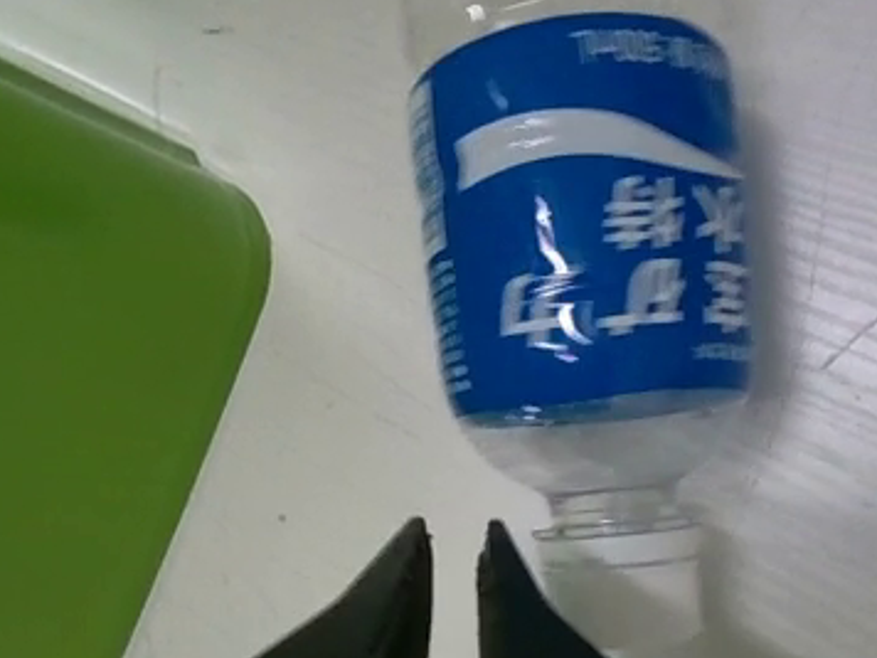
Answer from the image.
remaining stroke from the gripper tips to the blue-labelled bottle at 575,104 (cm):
7.0
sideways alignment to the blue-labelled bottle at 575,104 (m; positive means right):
0.020
